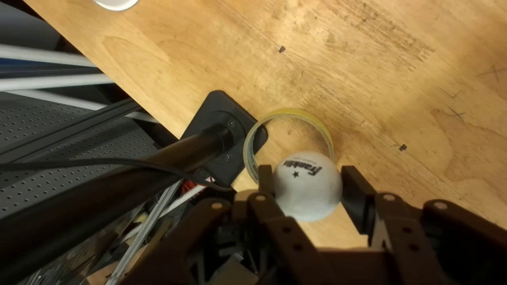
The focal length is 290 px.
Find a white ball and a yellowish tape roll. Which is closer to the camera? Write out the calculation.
White ball: pixel (309, 187), depth ≈ 15.0 cm
Yellowish tape roll: pixel (300, 114), depth ≈ 26.6 cm
Compare the depths: 15.0 < 26.6
Closer: white ball
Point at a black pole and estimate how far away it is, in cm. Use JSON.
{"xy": [46, 228], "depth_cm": 13.2}
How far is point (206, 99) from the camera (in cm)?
29.8
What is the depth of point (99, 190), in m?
0.159
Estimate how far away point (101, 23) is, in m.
0.326
